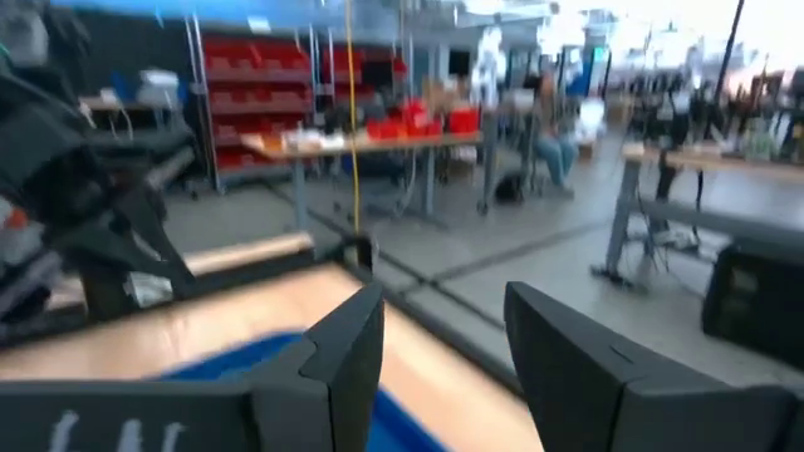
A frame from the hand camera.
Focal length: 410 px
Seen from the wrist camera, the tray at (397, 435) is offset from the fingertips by 0.7 in left.
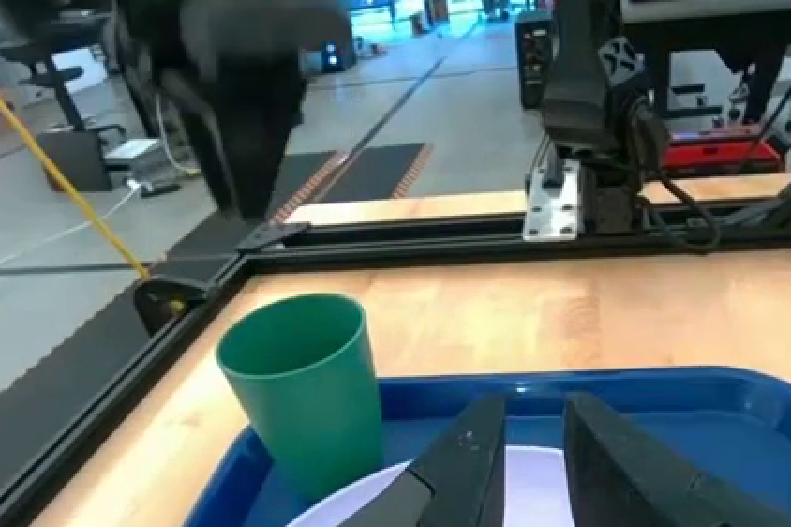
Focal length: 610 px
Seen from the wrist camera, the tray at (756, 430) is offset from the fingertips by 6.1 in right.
